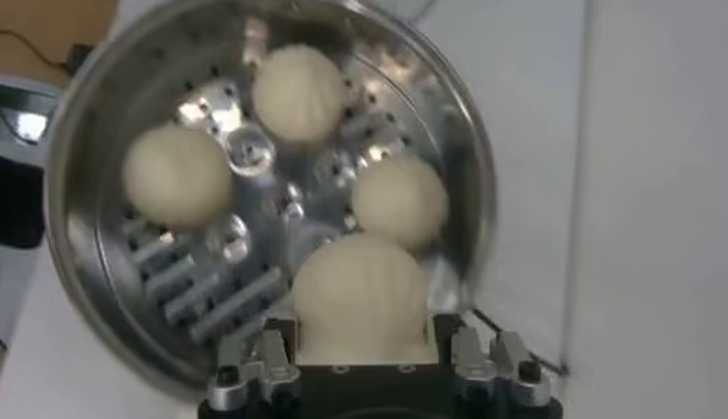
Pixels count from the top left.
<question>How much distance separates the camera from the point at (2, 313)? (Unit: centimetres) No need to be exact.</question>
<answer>89 cm or so.</answer>
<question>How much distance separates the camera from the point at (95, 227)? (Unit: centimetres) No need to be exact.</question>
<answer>33 cm or so.</answer>
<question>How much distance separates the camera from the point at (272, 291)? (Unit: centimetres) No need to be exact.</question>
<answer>35 cm or so.</answer>
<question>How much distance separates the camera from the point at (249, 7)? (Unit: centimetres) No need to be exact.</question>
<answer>34 cm or so.</answer>
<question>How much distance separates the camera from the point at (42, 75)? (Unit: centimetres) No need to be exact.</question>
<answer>120 cm or so.</answer>
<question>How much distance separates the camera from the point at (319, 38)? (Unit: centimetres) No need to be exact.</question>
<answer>37 cm or so.</answer>
